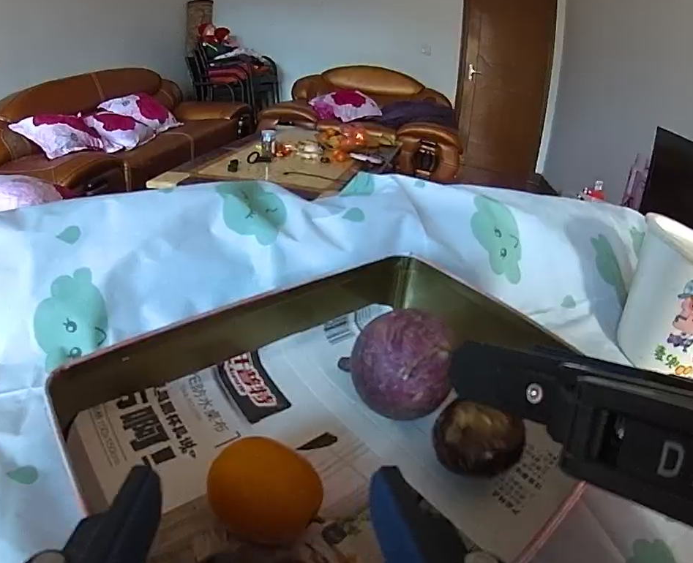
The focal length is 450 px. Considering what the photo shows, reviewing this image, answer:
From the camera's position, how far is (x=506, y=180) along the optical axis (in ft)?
13.406

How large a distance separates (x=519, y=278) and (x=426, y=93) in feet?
12.365

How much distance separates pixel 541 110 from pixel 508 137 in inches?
18.68

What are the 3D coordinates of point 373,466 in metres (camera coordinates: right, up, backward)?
(0.013, -0.075, -0.174)

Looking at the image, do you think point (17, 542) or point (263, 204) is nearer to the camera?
point (17, 542)

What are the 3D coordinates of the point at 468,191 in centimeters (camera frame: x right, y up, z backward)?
(9.2, 6.9, -32.4)

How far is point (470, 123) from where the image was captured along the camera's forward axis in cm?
410.1

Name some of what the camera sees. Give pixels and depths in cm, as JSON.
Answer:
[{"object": "large purple fruit", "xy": [405, 363], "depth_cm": 17.4}, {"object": "dark brown round fruit", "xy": [476, 437], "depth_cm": 16.5}, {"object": "metal tray", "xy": [217, 316], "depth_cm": 18.5}]

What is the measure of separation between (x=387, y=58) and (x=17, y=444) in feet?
14.359

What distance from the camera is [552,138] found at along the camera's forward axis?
392.7 centimetres

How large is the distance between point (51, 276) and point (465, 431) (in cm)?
22.1

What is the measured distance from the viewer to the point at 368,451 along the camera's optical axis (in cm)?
18.1

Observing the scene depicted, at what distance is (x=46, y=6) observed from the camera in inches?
82.52

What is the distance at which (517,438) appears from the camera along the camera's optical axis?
17.0 centimetres

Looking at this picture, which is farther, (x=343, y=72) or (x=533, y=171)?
(x=533, y=171)

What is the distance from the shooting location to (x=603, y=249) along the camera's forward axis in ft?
1.125

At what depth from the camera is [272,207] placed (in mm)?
267

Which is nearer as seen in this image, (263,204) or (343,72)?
(263,204)
